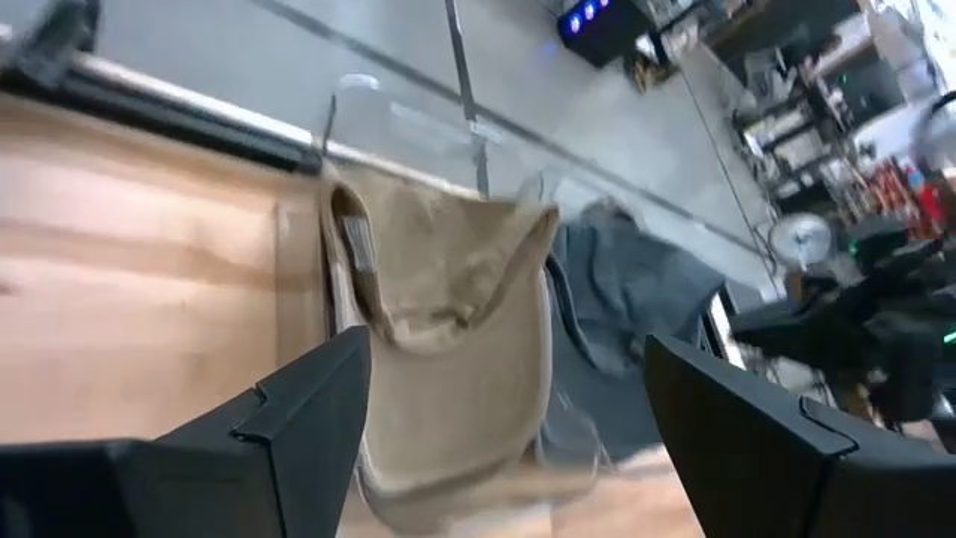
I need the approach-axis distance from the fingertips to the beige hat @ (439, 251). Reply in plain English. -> Along the tool axis, the beige hat @ (439, 251) sits beyond the tool tip by 28.7 cm.
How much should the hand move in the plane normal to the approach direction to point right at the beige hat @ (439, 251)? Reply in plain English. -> To center the beige hat @ (439, 251) on the tool axis, the gripper moves 4.6 cm left and 6.5 cm down.
